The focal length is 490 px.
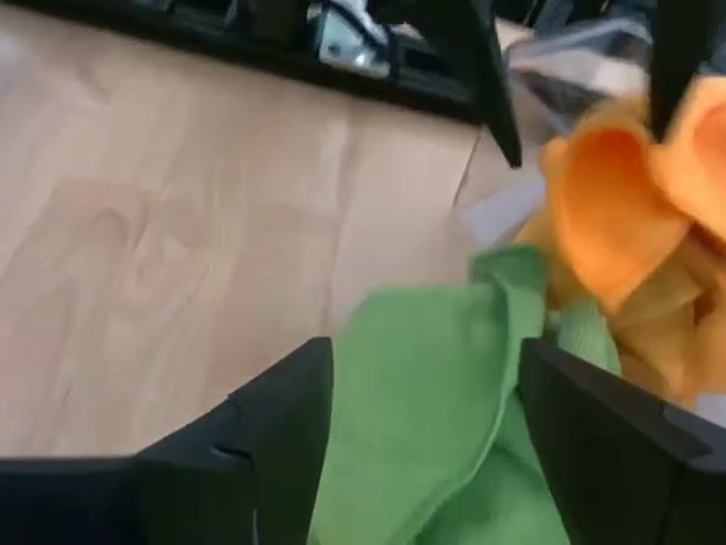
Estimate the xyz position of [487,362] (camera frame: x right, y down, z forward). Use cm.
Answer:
(4.5, 3.2, 17.5)

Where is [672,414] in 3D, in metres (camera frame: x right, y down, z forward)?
(0.046, 0.021, 0.070)

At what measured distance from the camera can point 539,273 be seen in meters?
0.208

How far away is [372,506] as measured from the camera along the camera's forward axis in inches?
5.96

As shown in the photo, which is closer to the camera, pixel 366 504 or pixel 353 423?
pixel 366 504

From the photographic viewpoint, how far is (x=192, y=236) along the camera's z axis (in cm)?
24.5

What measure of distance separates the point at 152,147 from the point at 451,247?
0.176 m

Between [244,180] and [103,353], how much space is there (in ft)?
0.384

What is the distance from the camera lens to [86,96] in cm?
28.3

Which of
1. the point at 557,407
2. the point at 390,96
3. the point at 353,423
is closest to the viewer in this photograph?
the point at 557,407

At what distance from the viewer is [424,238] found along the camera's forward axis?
282 mm

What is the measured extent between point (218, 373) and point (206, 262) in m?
0.057

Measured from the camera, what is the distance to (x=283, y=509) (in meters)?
0.072

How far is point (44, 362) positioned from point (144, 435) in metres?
0.050

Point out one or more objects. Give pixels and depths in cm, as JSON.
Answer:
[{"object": "green towel", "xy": [424, 377], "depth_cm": 17.6}]

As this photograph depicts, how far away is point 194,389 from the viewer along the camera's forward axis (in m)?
0.202

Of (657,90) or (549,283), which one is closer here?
(657,90)

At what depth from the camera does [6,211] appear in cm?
22.9
